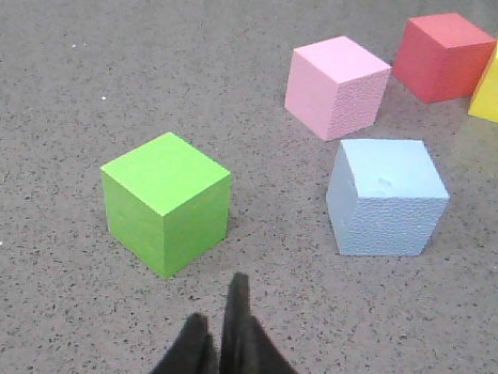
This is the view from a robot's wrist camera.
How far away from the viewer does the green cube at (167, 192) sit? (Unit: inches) 12.7 inches
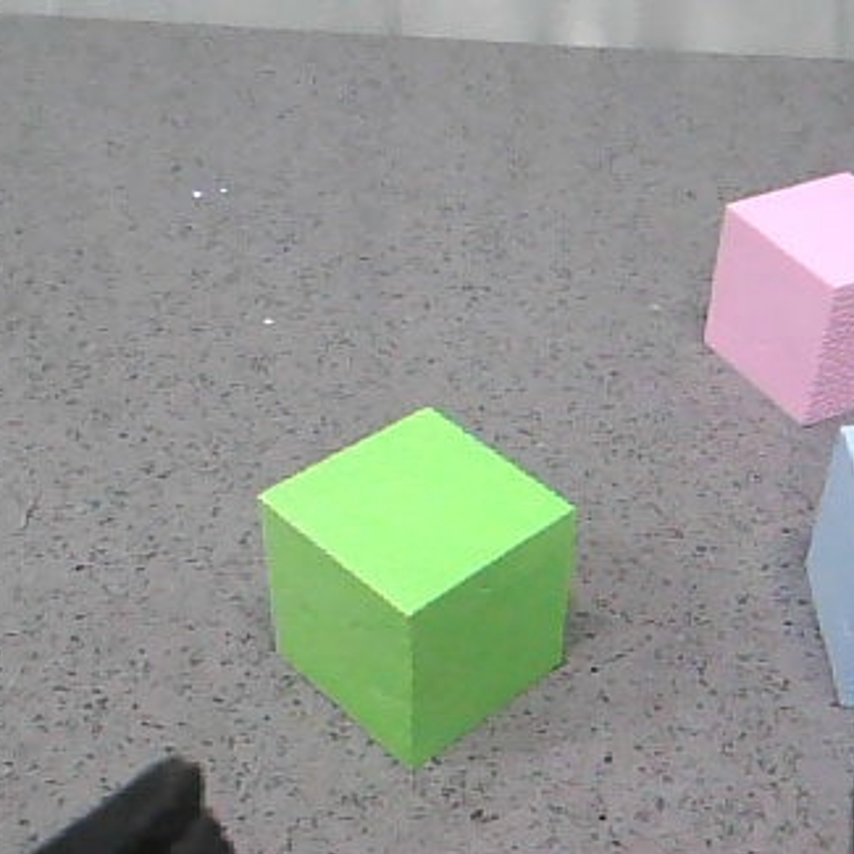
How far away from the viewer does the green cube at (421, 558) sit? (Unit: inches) 12.9 inches
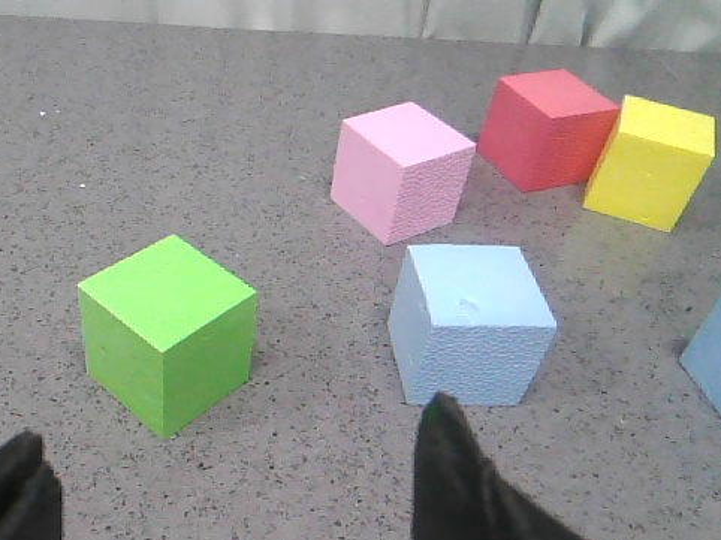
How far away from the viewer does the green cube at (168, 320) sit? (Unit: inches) 12.9 inches
